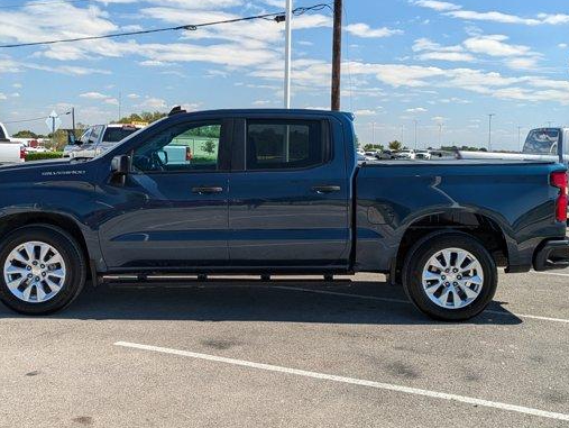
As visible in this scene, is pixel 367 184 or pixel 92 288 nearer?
pixel 367 184

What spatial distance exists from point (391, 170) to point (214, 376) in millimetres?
2561

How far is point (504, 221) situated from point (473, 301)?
77 centimetres

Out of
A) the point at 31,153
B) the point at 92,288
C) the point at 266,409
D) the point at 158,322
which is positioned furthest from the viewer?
the point at 31,153

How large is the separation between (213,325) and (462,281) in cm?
227

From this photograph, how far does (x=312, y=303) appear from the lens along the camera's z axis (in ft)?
22.2

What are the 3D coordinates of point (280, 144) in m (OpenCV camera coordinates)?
(-0.04, -0.64, 6.12)

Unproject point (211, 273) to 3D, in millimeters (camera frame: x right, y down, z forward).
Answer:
(-669, 544, 6088)

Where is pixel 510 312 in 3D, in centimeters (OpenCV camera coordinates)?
(220, 96, 657)

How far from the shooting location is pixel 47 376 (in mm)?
4501

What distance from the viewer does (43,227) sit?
5.97 m

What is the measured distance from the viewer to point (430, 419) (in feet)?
13.0

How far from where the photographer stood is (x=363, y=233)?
19.8 feet

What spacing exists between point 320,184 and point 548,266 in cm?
223

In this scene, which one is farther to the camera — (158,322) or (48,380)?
(158,322)

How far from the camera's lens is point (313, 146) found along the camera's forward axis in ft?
20.0

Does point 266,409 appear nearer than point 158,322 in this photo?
Yes

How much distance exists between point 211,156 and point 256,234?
826 millimetres

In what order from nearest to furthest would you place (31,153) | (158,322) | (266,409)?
(266,409) < (158,322) < (31,153)

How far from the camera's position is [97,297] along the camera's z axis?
6843 mm

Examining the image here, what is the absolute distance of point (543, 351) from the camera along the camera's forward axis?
5.36 meters

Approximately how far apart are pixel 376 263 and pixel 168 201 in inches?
77.4

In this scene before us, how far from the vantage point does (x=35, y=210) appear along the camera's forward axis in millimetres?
5907
